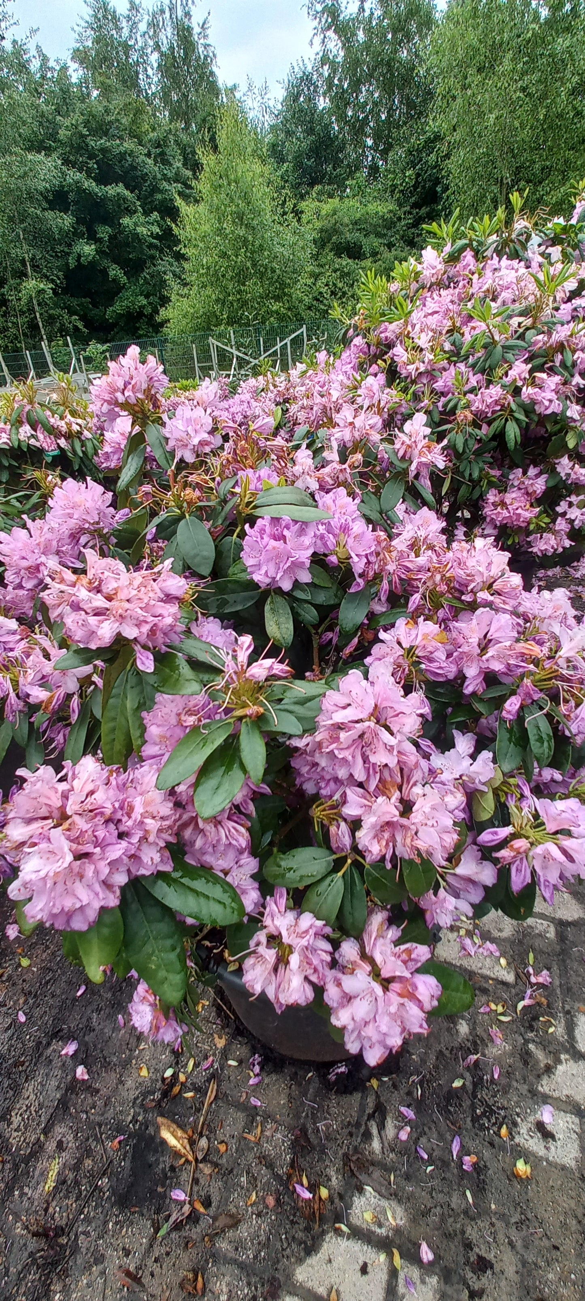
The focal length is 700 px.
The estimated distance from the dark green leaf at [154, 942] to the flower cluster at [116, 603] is 14.4 inches.
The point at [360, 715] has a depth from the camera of 28.1 inches.
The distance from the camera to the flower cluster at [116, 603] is 28.5 inches.
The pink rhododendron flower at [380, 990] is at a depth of 29.2 inches.
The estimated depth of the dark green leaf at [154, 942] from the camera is 29.5 inches.
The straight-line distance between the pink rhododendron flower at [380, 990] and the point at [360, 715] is 11.7 inches.
